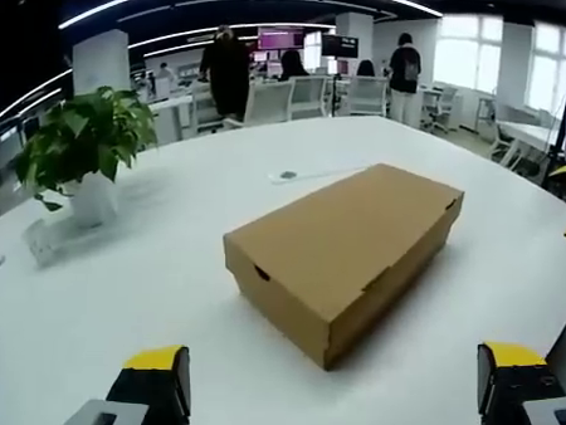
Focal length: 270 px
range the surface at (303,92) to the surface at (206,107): 3.9 ft
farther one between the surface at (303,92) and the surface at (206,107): The surface at (206,107)
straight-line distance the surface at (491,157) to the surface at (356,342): 8.4 ft
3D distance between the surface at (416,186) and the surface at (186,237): 1.3 ft
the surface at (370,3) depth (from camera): 14.4 ft
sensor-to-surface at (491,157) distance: 6.2 ft
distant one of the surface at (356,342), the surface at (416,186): The surface at (416,186)
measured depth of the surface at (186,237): 1.5 ft
